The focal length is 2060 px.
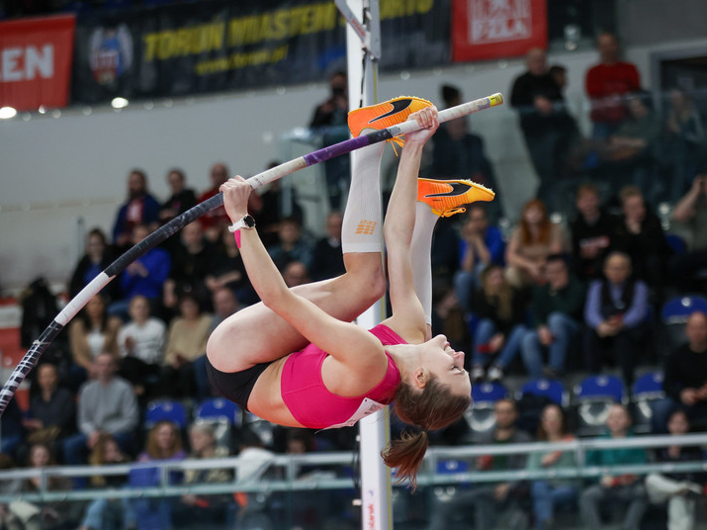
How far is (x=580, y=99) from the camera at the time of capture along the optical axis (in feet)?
49.8

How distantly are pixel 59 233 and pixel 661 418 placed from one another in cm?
1061

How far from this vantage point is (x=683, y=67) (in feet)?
62.7

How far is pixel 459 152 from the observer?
600 inches

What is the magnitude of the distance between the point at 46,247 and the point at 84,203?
24.9 inches

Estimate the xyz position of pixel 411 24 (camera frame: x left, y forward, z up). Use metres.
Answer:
(-0.53, 18.63, 2.18)

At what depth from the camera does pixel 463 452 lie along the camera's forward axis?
1206 cm

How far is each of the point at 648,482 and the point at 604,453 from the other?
93 centimetres

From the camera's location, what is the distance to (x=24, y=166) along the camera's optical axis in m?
22.8

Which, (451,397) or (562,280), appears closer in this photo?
(451,397)

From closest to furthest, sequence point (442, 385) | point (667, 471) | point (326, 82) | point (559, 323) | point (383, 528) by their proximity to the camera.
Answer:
point (442, 385) → point (383, 528) → point (667, 471) → point (559, 323) → point (326, 82)

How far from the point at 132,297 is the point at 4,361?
9.37ft

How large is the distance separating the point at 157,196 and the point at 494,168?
23.3ft

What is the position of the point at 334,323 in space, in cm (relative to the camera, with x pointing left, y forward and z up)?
(6, 630, -18)

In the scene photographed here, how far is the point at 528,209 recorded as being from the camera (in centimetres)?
1514

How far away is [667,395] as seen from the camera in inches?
519

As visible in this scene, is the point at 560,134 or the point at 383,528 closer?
the point at 383,528

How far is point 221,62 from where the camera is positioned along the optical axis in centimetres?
2004

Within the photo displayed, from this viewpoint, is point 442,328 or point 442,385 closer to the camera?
point 442,385

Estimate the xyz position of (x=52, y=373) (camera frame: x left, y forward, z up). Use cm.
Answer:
(239, 1633, -86)

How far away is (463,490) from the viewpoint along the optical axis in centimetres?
1142

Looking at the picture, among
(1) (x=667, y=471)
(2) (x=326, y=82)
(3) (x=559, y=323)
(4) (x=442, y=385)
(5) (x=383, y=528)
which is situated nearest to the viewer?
(4) (x=442, y=385)

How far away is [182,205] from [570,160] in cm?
464
